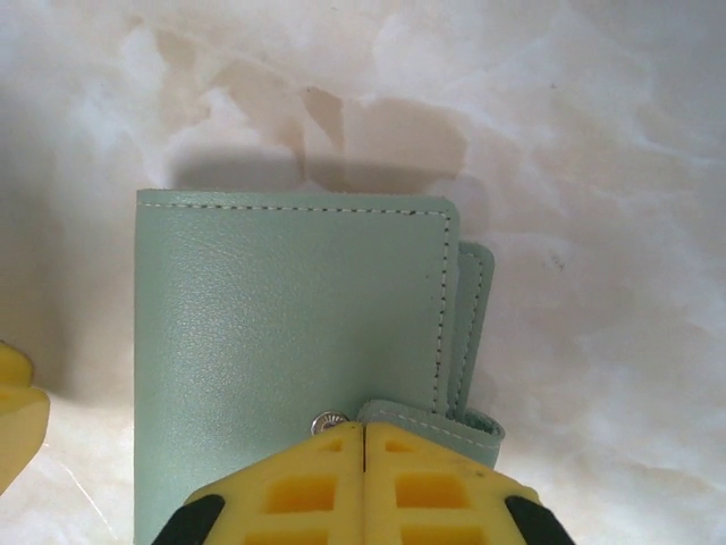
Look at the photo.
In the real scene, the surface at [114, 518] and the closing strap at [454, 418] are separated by 0.101 m, point to point.
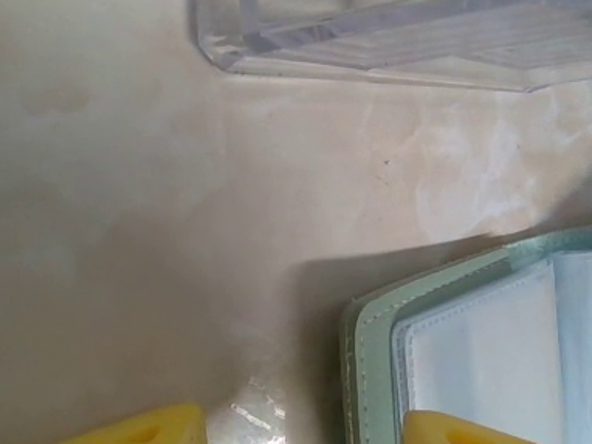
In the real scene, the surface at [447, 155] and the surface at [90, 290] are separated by 0.083 m, point to point.
